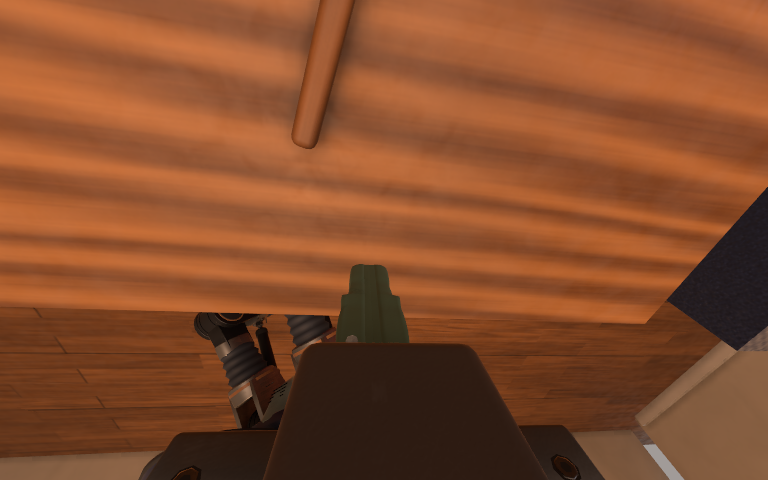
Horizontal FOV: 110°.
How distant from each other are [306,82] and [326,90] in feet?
0.050

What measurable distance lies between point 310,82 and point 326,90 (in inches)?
0.49

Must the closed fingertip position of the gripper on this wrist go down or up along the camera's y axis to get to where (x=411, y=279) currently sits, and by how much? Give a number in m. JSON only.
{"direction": "down", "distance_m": 0.027}

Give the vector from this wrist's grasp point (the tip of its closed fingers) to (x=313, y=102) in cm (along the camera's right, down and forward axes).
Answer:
(-4.5, -12.9, 4.3)

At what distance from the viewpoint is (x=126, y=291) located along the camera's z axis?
309 mm

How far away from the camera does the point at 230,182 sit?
25.7cm

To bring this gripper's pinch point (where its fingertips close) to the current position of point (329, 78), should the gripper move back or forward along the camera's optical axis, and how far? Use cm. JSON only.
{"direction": "forward", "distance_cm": 3.7}

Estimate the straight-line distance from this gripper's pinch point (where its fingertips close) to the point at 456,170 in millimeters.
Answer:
163

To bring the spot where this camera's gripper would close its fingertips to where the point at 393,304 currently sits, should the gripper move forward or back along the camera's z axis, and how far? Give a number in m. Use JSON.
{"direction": "back", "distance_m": 0.045}

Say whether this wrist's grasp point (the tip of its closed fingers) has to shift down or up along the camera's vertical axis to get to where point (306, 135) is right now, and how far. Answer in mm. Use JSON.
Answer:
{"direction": "up", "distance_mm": 108}

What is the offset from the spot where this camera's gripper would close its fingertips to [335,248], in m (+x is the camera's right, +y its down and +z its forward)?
(-0.045, -0.013, 0.140)

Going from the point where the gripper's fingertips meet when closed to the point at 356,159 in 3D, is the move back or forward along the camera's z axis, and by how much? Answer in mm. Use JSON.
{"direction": "forward", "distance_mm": 91}

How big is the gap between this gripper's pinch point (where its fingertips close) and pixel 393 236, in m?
0.143

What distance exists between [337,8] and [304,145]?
9.5 cm

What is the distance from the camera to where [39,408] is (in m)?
1.598

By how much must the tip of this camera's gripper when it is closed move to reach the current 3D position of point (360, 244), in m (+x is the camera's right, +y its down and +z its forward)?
(-0.017, -0.018, 0.140)

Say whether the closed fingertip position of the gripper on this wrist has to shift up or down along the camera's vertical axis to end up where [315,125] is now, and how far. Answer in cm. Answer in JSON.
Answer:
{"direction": "up", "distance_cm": 11.6}

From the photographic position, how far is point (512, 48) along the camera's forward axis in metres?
0.223

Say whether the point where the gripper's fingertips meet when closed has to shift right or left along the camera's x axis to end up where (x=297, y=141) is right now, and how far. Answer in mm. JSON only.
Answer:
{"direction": "left", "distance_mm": 62}

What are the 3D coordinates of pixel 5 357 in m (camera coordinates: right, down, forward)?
(-1.913, 0.594, 1.368)
